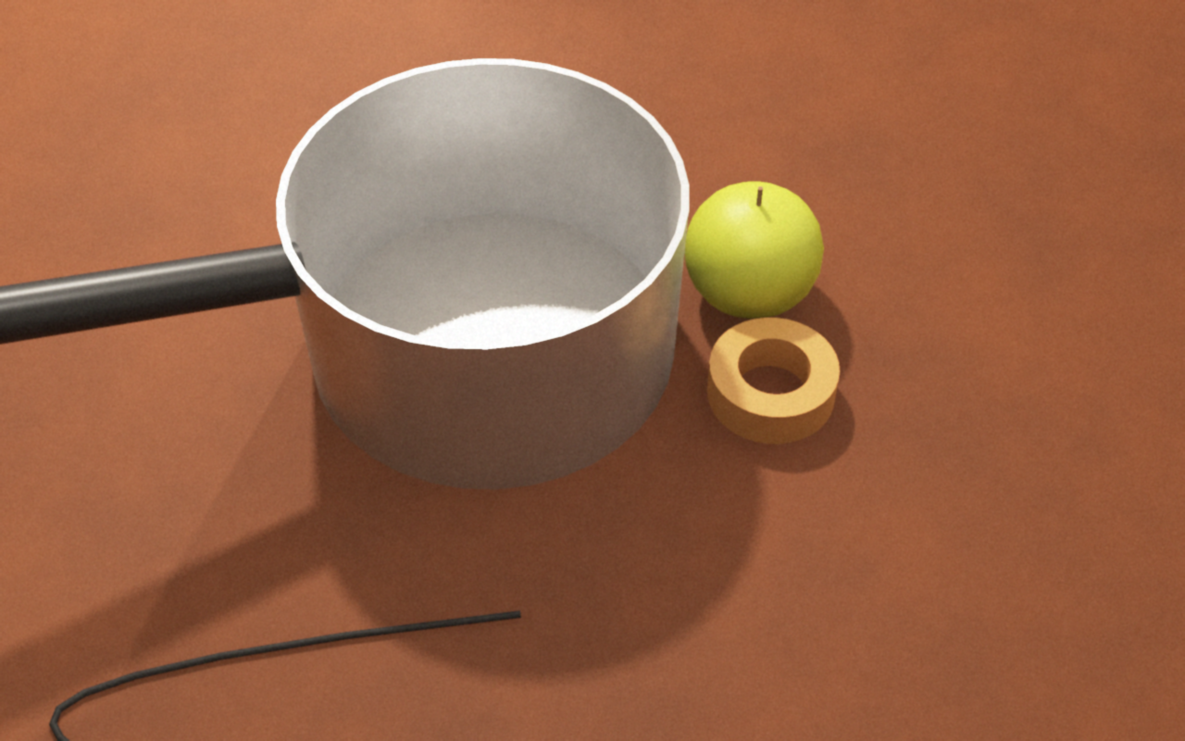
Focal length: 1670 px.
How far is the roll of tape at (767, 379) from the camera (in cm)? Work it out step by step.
Actual span ≈ 5.5 cm
Opposite edges: (709, 371), (836, 389)
Span in the image = √((836 - 709)² + (389 - 371)²) = 128 px
Depth = focal length × actual span / span in the image = 1670 × 5.5 / 128 = 71.8 cm
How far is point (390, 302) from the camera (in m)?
0.774
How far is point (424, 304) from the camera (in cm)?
77.4
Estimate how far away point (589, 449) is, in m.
0.710
